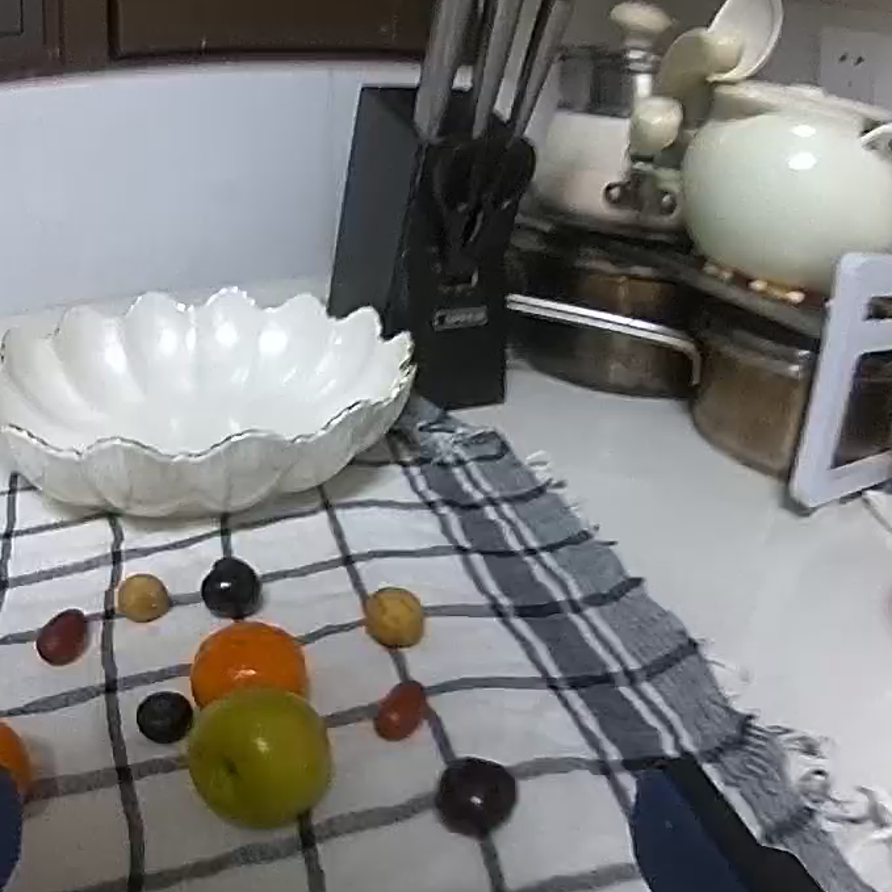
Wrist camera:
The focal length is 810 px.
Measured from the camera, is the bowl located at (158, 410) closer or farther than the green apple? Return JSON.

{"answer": "farther"}

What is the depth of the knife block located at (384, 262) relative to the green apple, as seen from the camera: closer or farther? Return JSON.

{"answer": "farther"}

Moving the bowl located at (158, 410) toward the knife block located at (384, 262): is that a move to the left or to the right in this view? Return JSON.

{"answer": "right"}

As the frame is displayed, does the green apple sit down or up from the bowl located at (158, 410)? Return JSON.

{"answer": "down"}

